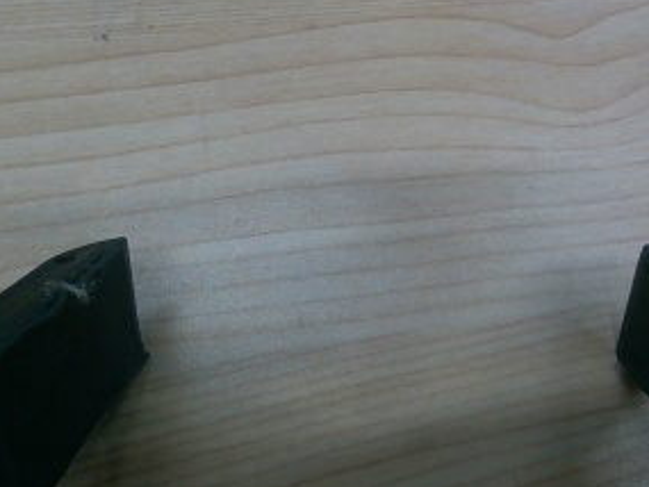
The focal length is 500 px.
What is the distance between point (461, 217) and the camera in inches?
4.24

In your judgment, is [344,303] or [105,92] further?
[105,92]

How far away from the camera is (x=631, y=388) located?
92mm

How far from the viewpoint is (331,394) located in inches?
3.63

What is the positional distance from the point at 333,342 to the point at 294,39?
0.08 metres

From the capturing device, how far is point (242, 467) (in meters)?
0.09

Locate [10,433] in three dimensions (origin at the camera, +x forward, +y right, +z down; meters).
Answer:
(0.058, -0.037, 0.022)

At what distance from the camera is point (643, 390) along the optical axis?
91 millimetres

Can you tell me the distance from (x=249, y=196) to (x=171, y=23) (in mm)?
59

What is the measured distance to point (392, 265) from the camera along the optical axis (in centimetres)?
10.3

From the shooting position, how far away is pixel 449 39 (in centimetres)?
13.0

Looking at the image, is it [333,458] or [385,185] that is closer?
[333,458]

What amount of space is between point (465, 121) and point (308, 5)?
0.06 meters

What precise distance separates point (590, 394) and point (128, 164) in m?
0.11

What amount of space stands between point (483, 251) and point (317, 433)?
0.05m

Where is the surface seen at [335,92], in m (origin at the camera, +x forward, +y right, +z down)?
(0.123, 0.003, -0.038)

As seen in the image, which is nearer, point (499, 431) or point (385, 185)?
point (499, 431)

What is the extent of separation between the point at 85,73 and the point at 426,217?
9.3cm

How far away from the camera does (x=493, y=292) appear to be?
0.10m

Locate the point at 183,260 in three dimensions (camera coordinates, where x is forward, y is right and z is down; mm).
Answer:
(104, -30, 4)

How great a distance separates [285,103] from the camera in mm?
121
